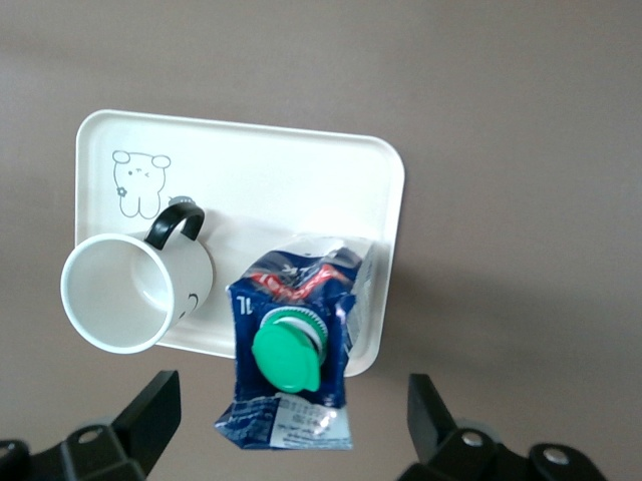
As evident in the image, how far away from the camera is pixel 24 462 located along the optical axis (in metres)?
0.100

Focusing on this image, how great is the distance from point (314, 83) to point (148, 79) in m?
0.157

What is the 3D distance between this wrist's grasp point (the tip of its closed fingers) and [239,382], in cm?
3.0

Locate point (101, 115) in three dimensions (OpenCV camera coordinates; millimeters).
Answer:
(-212, -121, 368)

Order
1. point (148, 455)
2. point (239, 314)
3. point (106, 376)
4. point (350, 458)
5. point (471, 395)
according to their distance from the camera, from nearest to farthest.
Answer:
point (148, 455)
point (239, 314)
point (471, 395)
point (350, 458)
point (106, 376)

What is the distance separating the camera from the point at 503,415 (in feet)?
1.176

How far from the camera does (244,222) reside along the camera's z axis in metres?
0.366

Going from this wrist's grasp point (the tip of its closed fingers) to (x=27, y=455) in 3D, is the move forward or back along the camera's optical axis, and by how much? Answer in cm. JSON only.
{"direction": "back", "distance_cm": 5.7}

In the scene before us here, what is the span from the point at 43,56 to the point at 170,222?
0.237 meters

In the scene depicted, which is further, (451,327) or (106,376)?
(106,376)

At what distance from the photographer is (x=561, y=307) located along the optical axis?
0.338 metres

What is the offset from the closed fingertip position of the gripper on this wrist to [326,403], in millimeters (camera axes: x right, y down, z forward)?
(12, 11, 5)

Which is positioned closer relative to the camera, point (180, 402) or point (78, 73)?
point (180, 402)

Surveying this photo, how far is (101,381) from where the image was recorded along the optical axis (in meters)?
0.412

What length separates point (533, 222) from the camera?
1.090 ft

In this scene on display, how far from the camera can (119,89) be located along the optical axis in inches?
14.39

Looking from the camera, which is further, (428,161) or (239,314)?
(428,161)

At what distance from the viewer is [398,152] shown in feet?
1.112

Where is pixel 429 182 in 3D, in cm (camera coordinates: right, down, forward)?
(9.3, -5.2, 33.9)

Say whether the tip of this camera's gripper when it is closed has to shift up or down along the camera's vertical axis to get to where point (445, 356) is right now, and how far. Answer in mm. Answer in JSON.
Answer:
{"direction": "down", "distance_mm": 46}

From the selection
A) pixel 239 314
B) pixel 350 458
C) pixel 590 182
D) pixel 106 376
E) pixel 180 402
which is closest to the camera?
pixel 180 402

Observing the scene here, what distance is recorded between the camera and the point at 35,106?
0.380 m

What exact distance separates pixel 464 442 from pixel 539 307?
0.283 metres

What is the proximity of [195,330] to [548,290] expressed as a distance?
0.332 meters

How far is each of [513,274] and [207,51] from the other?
33.9 centimetres

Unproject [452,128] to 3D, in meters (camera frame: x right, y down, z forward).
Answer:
(0.110, -0.097, 0.330)

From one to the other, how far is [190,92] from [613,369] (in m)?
0.455
